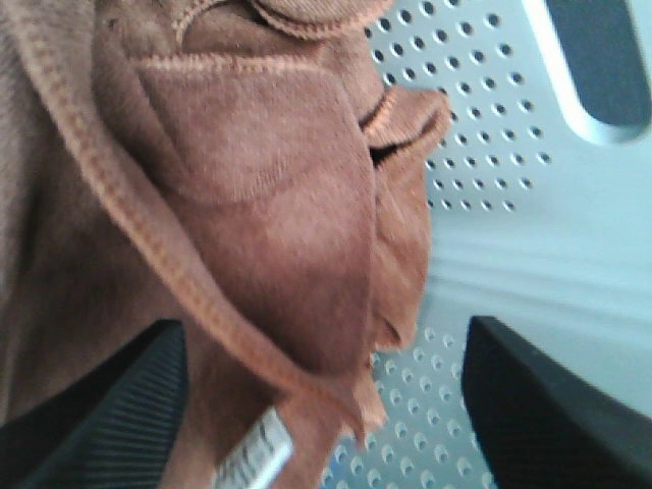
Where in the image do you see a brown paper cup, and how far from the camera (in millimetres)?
Can't see any brown paper cup
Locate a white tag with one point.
(252, 454)
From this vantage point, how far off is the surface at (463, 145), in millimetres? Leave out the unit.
198
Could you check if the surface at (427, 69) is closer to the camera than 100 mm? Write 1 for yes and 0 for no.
0
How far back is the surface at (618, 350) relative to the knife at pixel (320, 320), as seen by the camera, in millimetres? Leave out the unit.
Knife not visible
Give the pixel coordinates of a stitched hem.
(142, 233)
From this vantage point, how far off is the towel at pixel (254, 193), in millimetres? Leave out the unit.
160
